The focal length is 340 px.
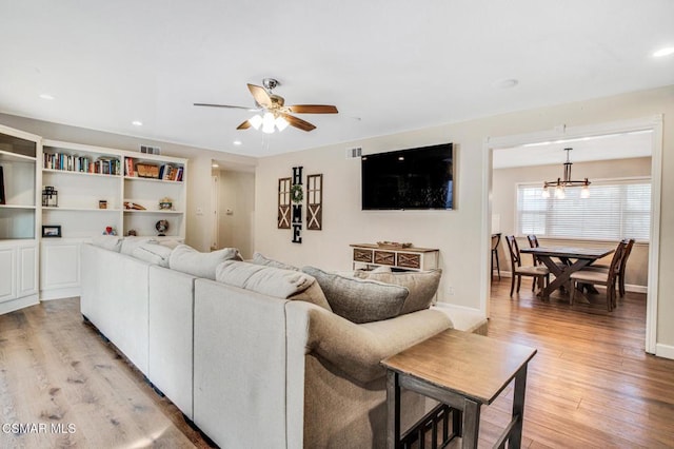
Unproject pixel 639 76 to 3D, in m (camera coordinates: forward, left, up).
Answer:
(2.97, -2.66, 1.30)

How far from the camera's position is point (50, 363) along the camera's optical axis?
2.68 meters

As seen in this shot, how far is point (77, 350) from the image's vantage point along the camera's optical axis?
2932 millimetres

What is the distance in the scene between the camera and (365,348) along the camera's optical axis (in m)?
1.36

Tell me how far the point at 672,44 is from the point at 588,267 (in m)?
4.15

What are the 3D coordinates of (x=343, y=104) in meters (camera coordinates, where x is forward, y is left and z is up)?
(3.86, -0.08, 1.36)

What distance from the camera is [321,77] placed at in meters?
3.11

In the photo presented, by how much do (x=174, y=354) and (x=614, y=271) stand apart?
5.44 metres

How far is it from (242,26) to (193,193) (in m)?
4.48

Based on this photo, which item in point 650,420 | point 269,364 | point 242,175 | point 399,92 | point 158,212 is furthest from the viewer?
point 242,175

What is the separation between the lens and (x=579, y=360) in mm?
2986

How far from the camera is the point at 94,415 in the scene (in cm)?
201

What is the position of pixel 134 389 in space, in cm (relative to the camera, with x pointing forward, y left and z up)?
(231, 139, -113)

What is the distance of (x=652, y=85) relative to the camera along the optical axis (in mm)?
3152

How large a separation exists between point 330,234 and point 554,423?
427 cm

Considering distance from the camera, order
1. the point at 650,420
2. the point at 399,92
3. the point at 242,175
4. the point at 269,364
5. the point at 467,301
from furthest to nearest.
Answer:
the point at 242,175
the point at 467,301
the point at 399,92
the point at 650,420
the point at 269,364

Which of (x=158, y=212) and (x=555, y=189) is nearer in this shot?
(x=158, y=212)

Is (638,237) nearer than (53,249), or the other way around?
(53,249)

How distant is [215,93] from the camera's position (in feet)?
11.5

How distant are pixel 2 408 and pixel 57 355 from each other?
2.64 ft

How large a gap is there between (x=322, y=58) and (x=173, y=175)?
4.05m

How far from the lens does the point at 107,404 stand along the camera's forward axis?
6.98ft

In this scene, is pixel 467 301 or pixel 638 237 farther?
pixel 638 237
